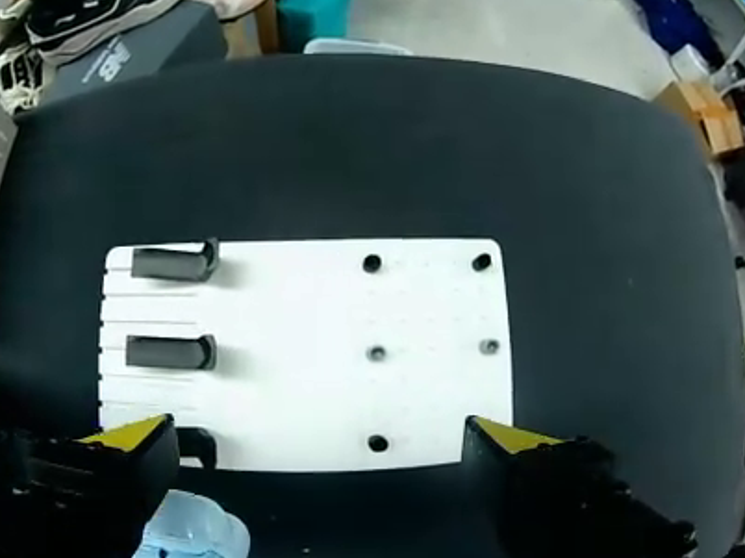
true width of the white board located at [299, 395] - 15.6 centimetres.
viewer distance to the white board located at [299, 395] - 24.8 centimetres.
